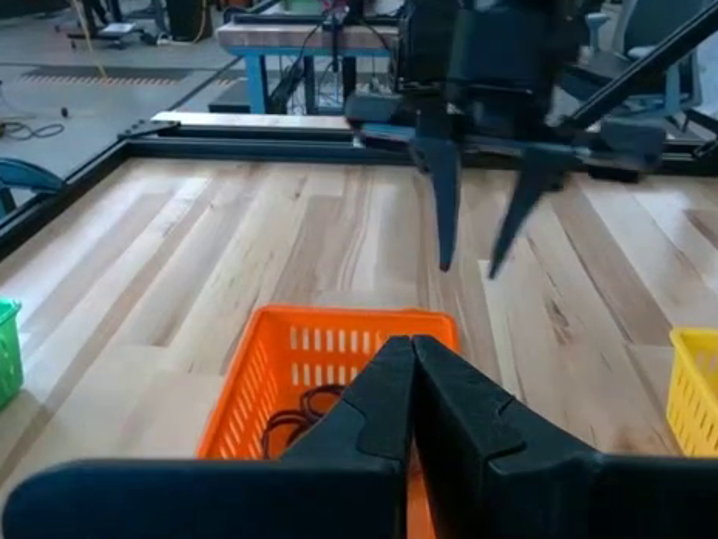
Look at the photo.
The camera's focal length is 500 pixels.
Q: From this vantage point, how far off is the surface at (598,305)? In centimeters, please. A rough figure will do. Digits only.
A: 38
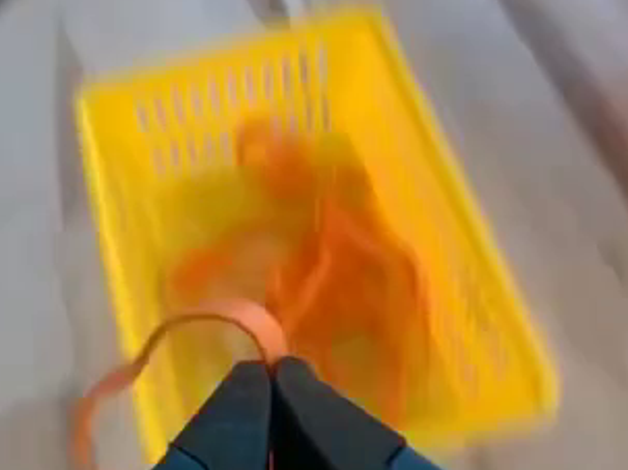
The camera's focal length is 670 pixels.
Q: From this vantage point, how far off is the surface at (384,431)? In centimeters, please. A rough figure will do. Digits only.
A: 8
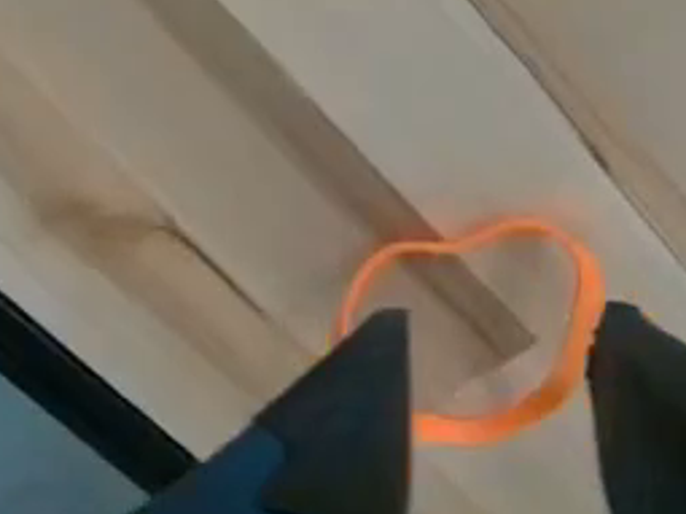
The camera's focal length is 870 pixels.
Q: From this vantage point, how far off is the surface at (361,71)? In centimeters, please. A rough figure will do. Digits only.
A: 16
